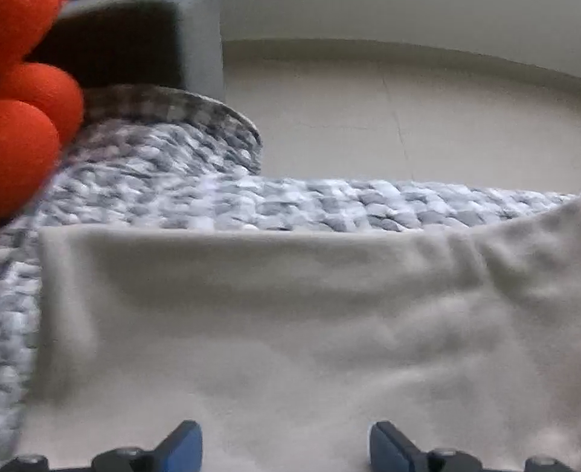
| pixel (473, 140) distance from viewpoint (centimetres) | 131.1 |
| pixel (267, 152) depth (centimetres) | 125.3 |
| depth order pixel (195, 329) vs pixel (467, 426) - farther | pixel (195, 329) |
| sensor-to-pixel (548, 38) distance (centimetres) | 172.3 |
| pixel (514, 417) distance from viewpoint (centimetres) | 16.6 |
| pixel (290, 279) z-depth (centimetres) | 21.2 |
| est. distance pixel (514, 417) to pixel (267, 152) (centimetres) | 114.2 |
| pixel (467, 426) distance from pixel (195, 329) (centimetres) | 12.6 |
